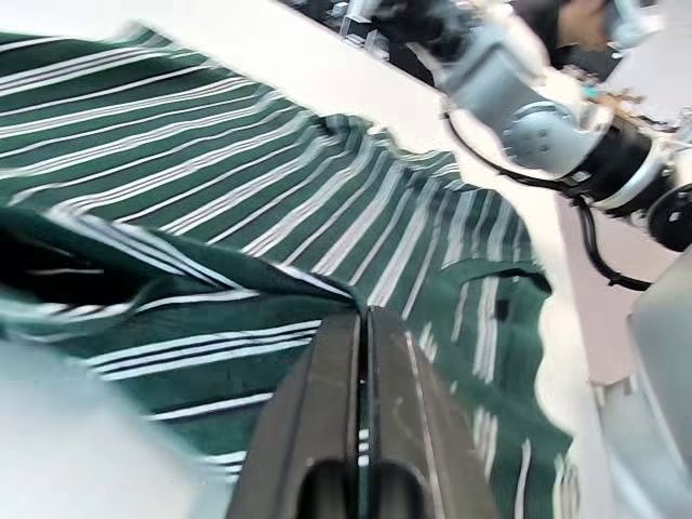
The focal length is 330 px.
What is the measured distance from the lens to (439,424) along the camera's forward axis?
0.193 feet

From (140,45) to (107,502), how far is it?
1.290 feet

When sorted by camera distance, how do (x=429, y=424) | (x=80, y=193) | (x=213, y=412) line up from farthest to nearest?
(x=80, y=193) > (x=213, y=412) > (x=429, y=424)

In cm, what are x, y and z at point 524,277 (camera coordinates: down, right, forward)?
(-0.4, 14.0, 27.0)

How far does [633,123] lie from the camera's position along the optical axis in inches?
9.78

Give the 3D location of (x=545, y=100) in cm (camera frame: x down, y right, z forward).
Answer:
(-13.3, 13.9, 23.9)

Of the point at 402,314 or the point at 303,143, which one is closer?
the point at 402,314

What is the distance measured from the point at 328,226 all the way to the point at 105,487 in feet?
0.591

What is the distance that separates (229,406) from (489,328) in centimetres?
17.6

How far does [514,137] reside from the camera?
26.1cm

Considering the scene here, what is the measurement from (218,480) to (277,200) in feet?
0.575

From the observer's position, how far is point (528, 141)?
0.848 ft

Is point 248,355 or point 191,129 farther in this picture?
point 191,129

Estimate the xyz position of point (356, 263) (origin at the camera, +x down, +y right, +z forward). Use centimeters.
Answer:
(-1.3, 0.1, 22.1)

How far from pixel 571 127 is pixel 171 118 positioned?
30.1 cm

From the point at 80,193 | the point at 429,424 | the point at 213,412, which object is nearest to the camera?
the point at 429,424

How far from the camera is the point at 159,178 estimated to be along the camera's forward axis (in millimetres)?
202

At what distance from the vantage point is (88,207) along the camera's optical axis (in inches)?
6.66

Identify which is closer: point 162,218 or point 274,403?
point 274,403

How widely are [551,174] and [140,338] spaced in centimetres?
30.8

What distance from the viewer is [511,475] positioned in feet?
0.528

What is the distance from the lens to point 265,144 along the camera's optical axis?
0.276 meters

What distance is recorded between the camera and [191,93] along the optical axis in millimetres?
285
